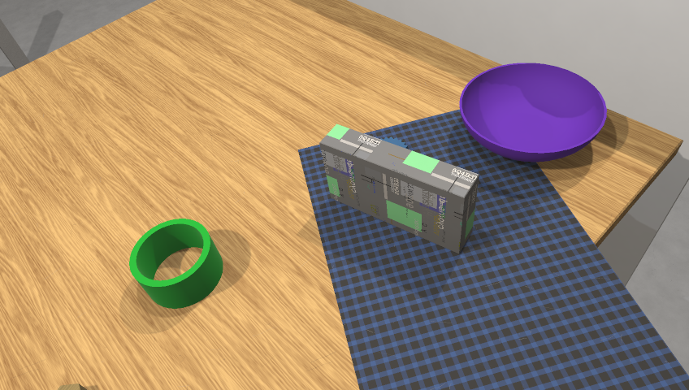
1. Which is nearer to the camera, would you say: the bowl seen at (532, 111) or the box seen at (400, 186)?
box
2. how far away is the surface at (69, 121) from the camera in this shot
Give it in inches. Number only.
32.3
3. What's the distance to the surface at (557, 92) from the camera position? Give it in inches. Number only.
27.3
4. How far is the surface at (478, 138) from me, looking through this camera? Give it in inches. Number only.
24.6
